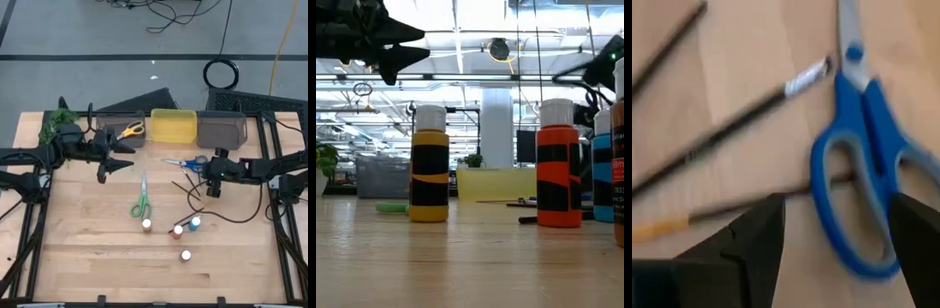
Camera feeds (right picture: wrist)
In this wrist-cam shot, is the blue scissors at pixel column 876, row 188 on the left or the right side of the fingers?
right

